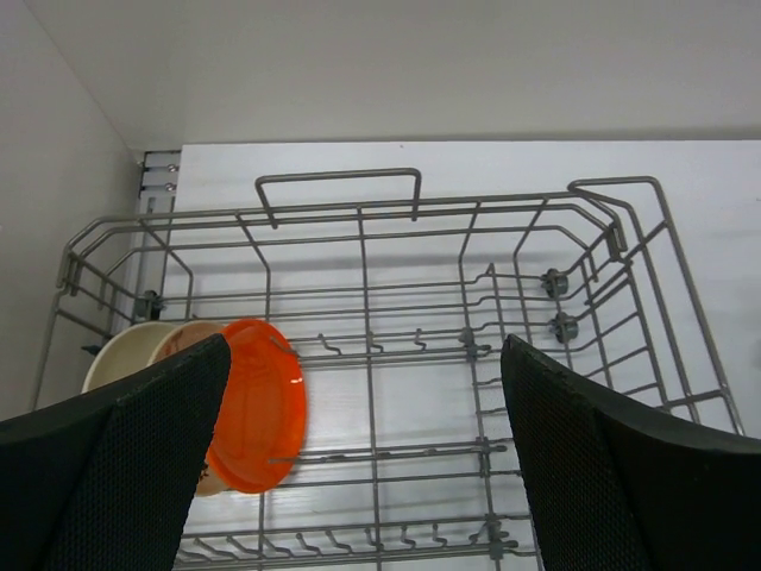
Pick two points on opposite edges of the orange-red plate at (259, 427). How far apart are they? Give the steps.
Real size ≈ 14.7 cm
Edges: (249, 491), (270, 325)
Apparent size = √((270 - 249)² + (491 - 325)²) = 167 px
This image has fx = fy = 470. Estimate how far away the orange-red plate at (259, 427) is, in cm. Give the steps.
Distance from the camera = focal length · real size / apparent size = 470 · 14.7 / 167 = 41.4 cm
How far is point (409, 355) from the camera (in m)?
0.523
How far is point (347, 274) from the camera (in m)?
0.555
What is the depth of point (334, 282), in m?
0.550
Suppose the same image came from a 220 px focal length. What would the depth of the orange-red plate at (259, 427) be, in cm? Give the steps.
Distance from the camera = focal length · real size / apparent size = 220 · 14.7 / 167 = 19.4 cm
